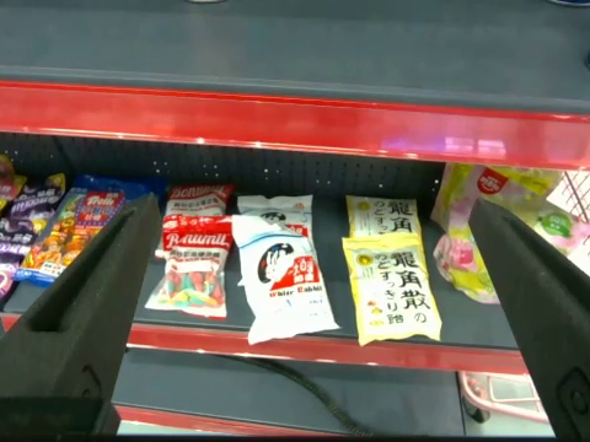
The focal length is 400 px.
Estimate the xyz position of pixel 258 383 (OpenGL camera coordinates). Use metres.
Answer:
(-0.084, -0.382, -0.938)

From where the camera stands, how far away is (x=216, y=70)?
310 mm

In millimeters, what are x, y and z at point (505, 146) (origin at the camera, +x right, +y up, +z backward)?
(153, 54, -298)

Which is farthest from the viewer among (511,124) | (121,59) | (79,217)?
(79,217)

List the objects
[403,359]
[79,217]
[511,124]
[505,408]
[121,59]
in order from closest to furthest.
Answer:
1. [511,124]
2. [121,59]
3. [403,359]
4. [79,217]
5. [505,408]

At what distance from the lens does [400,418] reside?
90.2cm

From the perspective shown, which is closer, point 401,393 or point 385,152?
point 385,152

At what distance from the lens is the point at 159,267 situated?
2.236 ft

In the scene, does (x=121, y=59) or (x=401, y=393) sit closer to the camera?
(x=121, y=59)

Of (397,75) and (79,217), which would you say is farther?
(79,217)

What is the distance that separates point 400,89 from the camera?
29.8 centimetres

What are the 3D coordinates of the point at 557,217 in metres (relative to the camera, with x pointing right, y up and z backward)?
(0.347, 0.003, -0.542)

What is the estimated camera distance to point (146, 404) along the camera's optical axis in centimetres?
90.8

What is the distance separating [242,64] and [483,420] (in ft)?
3.322

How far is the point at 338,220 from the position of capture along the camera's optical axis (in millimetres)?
744

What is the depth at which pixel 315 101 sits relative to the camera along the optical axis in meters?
0.300

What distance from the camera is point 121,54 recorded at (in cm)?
33.0

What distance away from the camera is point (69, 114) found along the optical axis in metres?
0.316

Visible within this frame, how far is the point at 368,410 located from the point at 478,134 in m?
0.787

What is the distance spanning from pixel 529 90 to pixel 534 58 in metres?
0.057

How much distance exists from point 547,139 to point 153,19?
354 millimetres

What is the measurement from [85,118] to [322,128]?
0.185m

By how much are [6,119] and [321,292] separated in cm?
44.6
